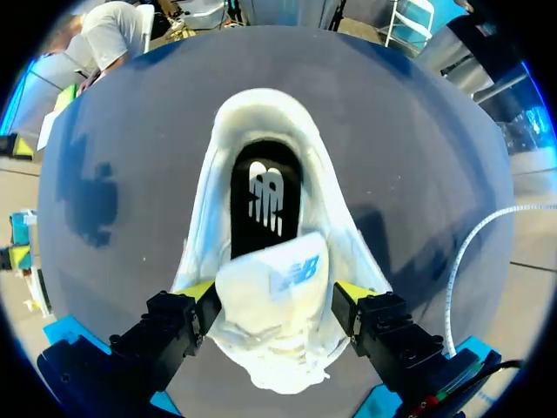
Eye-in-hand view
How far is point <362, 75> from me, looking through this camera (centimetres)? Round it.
About 19 cm from the camera.
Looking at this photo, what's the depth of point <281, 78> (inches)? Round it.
Around 8 in.
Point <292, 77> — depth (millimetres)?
193 mm or so.
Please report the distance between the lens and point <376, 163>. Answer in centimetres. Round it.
Maybe 19 cm.
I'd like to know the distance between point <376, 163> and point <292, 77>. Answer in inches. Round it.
Straight line: 6 in.
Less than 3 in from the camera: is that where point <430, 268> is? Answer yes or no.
no
